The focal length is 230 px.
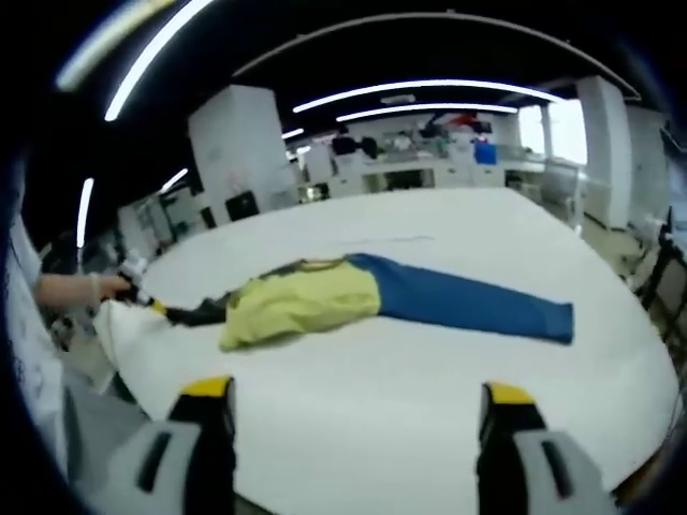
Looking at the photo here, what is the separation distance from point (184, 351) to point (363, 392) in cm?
36.4

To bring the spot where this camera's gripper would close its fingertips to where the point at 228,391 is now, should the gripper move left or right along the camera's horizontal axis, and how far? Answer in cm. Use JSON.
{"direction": "left", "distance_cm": 7.4}

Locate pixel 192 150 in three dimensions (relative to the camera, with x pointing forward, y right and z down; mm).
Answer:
(2322, -2398, -1908)

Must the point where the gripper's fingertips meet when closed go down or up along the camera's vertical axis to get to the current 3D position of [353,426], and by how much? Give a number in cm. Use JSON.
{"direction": "down", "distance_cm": 9.7}

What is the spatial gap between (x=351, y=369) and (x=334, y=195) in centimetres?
242.4

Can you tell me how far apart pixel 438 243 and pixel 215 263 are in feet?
2.508

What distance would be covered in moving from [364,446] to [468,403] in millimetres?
114

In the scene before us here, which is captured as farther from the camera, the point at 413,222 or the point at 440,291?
the point at 413,222

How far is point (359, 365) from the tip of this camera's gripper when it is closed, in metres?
0.147

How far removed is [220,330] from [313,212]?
0.764 m

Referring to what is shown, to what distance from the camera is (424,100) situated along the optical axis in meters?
4.503

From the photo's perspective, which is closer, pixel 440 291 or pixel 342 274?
pixel 440 291

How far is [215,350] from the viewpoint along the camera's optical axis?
1.084ft

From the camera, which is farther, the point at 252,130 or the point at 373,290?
the point at 252,130

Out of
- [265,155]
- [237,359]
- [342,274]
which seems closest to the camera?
[237,359]

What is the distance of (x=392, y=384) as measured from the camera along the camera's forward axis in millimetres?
231

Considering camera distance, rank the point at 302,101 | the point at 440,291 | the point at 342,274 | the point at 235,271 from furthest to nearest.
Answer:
1. the point at 302,101
2. the point at 235,271
3. the point at 342,274
4. the point at 440,291

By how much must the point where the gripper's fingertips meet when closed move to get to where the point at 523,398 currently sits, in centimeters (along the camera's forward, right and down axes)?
(-6.0, 6.5, -0.2)

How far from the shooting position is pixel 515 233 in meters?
0.470

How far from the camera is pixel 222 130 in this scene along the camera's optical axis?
2148 mm

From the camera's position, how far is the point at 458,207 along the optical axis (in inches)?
27.74

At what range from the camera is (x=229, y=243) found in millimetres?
948

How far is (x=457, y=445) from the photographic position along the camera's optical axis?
14.9 centimetres

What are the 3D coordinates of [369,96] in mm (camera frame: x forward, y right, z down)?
(4410, 435, -4722)

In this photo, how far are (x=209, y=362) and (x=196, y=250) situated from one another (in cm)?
103.0

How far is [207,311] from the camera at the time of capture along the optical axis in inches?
16.95

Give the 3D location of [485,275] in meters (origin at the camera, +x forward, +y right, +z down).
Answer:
(0.360, 0.242, -0.005)
